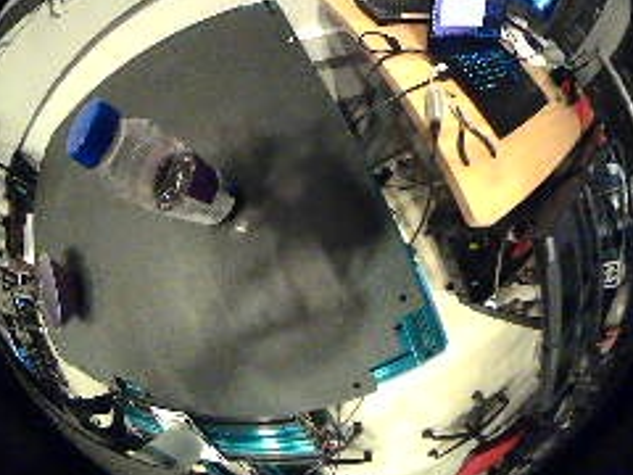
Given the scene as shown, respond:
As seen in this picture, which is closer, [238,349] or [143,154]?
[143,154]

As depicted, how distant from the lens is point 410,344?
24.7 centimetres

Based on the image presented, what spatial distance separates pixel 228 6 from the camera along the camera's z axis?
295mm

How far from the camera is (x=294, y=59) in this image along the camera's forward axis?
26.9cm

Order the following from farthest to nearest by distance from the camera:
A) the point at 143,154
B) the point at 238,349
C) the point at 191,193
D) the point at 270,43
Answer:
the point at 270,43 → the point at 238,349 → the point at 191,193 → the point at 143,154

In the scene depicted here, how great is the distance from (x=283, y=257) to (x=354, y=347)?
0.462 feet

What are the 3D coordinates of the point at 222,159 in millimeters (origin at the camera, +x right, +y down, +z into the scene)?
(-140, -108, 263)

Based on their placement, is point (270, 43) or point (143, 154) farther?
point (270, 43)

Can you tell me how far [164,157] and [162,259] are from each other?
0.210m

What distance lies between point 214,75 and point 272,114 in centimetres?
18.2

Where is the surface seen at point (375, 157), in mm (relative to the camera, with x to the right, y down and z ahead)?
(311, -398, 952)

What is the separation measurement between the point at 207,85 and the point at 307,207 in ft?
1.025

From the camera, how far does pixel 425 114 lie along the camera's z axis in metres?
0.263

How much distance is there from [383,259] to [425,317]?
110 millimetres

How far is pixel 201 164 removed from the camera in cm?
15.7

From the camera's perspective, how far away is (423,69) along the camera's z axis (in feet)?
0.896

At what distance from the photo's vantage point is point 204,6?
26.8 cm

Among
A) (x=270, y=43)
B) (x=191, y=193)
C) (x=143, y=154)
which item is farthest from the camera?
(x=270, y=43)

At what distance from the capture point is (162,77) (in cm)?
28.8

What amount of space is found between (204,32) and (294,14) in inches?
12.47

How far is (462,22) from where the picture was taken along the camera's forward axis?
202 millimetres

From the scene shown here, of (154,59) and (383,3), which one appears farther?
(154,59)

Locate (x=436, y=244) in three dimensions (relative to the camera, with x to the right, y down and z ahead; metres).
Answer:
(0.628, 0.067, 0.996)
